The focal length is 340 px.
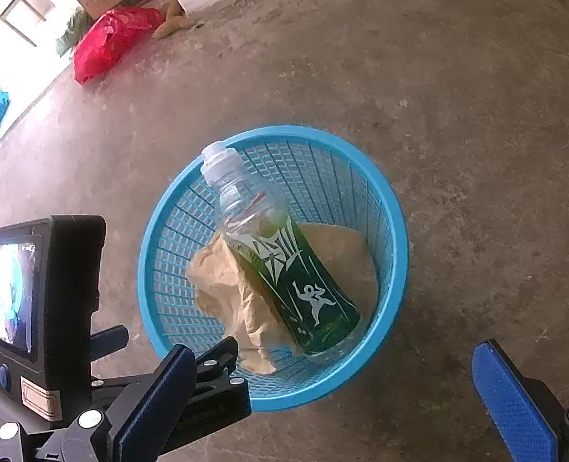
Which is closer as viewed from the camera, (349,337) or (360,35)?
(349,337)

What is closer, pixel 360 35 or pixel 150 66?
pixel 360 35

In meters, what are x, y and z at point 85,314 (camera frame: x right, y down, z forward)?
(-0.078, 0.030, 0.113)

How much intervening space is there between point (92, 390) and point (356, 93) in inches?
23.49

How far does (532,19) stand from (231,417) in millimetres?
901

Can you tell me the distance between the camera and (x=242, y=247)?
0.30 meters

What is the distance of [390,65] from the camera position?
576 millimetres

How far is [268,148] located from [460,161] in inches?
12.53

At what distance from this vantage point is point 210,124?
0.67 meters

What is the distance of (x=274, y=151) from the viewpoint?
0.34 meters

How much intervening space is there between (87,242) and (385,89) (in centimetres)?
57.2

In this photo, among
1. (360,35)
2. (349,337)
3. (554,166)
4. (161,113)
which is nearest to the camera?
(349,337)

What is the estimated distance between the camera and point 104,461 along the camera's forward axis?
6.2 centimetres

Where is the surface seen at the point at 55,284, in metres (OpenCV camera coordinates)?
(-0.084, 0.017, 0.103)

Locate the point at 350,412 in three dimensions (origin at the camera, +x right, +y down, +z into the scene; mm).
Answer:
(83, 243, 404)

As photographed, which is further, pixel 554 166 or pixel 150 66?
pixel 150 66

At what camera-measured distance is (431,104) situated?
0.52 m

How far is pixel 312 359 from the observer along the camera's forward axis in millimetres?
315

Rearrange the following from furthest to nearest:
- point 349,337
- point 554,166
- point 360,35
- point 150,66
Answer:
1. point 150,66
2. point 360,35
3. point 554,166
4. point 349,337

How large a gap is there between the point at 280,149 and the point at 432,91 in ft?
1.20

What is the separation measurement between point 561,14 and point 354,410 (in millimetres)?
969

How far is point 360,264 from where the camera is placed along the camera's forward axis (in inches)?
14.87

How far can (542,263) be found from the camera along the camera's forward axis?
379 mm
